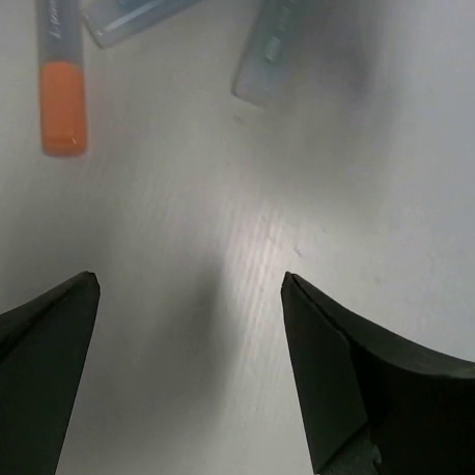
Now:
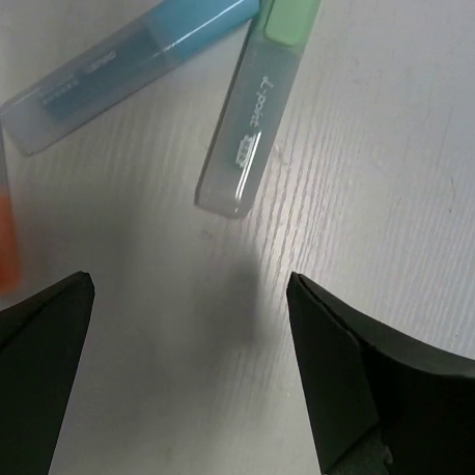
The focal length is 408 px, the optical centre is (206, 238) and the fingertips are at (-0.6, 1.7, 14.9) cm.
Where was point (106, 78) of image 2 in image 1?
out of view
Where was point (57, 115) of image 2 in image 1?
[129, 15]
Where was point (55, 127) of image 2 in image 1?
[126, 24]
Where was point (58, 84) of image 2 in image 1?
out of view
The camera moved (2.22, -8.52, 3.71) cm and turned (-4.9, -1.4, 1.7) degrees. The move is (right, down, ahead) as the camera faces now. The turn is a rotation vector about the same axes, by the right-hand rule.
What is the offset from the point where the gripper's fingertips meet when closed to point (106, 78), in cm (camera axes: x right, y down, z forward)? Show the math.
Match in image 1: out of view, so can't triangulate
Depth ~ 16.6 cm
Right of the camera = (x - centre x) * depth / focal length = (106 - 206) * 16.6 / 408 = -4.1 cm
Down from the camera = (y - centre y) * depth / focal length = (78 - 238) * 16.6 / 408 = -6.5 cm
From the fingertips = (right, down, depth) - fingertips = (-4.1, -6.5, 16.6) - (-0.6, 1.7, 14.9) = (-3.5, -8.2, 1.7) cm
If I closed now, would that point be between the fingertips? no
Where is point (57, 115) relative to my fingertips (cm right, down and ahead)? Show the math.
Match in image 1: (129, 15)
Lens distortion: small
Without the rotation = (129, 15) rotated by (4.9, 1.4, -1.7) degrees = (128, -29)
Disparity in y = -29 - 115 = -144 px
Pixels from centre = -29 - 238 = -267 px
Depth = (focal length * move down - pixels from centre * move ahead) / disparity = (408 * (-8.52) - (-267) * 3.71) / (-144) = (-3476.16 - (-990.57)) / (-144) = -2485.59 / (-144) = 17.3 cm
Right of the camera = (x - centre x) * depth / focal length = (57 - 206) * 17.3 / 408 = -6.3 cm
Down from the camera = (y - centre y) * depth / focal length = (115 - 238) * 17.3 / 408 = -5.2 cm
From the fingertips = (right, down, depth) - fingertips = (-6.3, -5.2, 17.3) - (-0.6, 1.7, 14.9) = (-5.7, -6.9, 2.4) cm
If I closed now, would that point be between the fingertips? no
